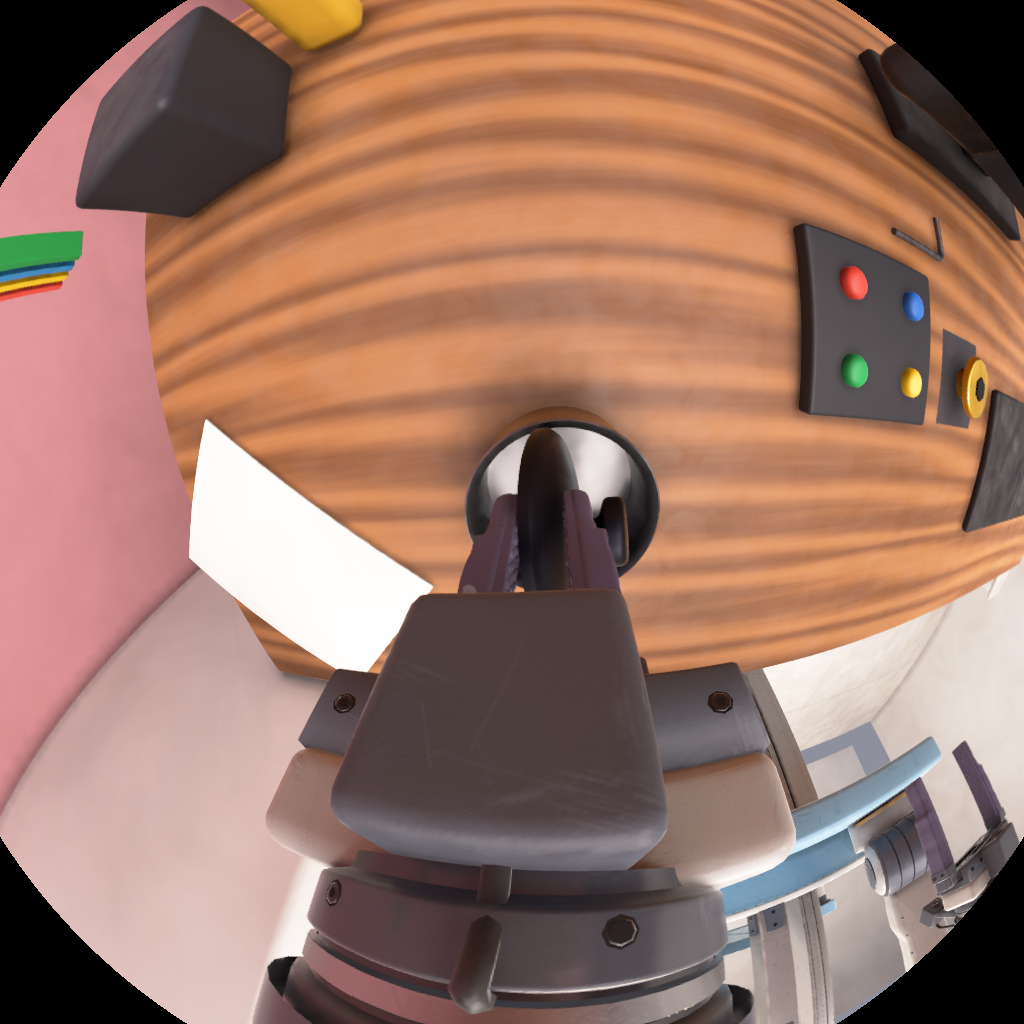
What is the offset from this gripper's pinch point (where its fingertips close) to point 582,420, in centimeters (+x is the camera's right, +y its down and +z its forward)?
(2.3, -4.6, 1.6)

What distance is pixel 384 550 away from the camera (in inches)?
12.00

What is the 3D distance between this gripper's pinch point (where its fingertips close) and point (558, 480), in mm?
16

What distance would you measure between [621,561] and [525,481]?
6.5 centimetres

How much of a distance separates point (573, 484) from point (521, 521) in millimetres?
75

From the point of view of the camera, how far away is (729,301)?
0.193 meters

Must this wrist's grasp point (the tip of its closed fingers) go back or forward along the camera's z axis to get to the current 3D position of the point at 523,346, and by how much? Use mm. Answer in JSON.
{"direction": "forward", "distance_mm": 56}

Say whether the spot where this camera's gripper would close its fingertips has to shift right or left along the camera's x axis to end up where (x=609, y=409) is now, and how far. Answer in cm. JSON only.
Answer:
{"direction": "right", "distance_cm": 5.3}

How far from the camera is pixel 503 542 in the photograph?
127 millimetres

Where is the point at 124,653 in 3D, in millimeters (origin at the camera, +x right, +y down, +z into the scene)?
(-825, 301, 416)

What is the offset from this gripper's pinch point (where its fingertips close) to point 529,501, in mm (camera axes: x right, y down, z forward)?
(-7, -2, -26)

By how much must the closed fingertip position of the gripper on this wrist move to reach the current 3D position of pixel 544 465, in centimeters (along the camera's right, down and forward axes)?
(0.0, -1.8, -1.2)

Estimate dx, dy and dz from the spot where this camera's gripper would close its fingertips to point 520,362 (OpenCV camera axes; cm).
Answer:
(-0.8, -9.8, 6.1)

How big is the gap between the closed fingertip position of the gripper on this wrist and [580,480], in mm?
99

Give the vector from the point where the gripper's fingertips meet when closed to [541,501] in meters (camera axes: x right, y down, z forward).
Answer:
(-0.002, -0.003, -0.021)

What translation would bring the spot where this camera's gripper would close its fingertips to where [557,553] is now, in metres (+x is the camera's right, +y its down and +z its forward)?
(0.006, 0.020, -0.009)

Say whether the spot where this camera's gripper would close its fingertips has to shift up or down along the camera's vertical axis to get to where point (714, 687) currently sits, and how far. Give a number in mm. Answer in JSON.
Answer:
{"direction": "down", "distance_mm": 32}

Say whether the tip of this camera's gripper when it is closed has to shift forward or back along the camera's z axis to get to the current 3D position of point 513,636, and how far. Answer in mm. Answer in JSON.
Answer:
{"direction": "back", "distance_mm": 126}

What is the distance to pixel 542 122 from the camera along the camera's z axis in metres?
0.146

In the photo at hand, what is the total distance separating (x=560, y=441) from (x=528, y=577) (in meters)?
0.084
